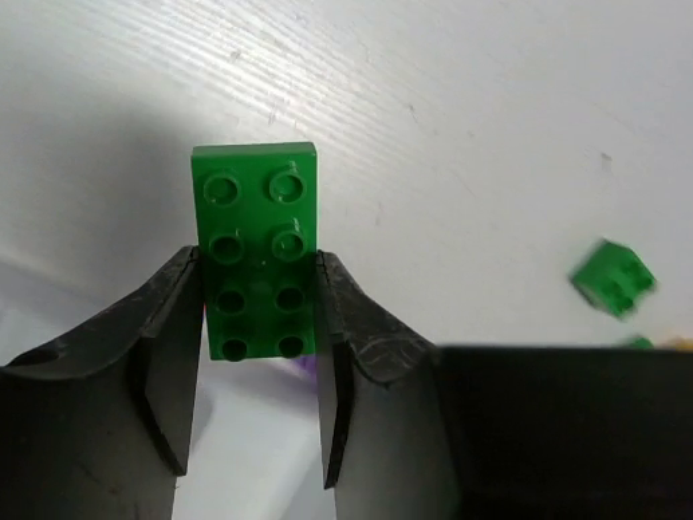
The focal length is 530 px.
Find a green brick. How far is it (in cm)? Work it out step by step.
Position in the image: (255, 190)
Edges: (202, 253), (316, 249)
Size in pixels = sqrt((316 - 202)^2 + (253 - 249)^2) = 114 px
Physical size: about 3.1 cm
Distance from the camera = focal length * physical size / size in pixels = 530 * 3.1 / 114 = 14.4 cm
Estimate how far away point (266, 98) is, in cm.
24.9
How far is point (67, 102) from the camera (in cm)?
23.1
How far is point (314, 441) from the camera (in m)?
0.293
